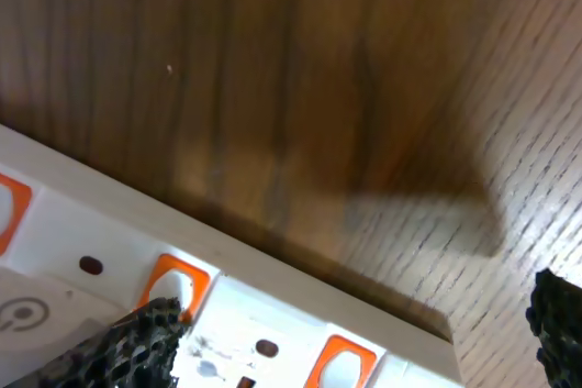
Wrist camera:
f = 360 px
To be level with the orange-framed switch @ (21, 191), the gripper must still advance 0.017 meters.
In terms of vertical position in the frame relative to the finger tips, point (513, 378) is further down.
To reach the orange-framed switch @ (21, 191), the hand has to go left.
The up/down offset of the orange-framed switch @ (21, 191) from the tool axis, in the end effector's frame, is 0.029 meters up.
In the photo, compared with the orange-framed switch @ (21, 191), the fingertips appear lower.
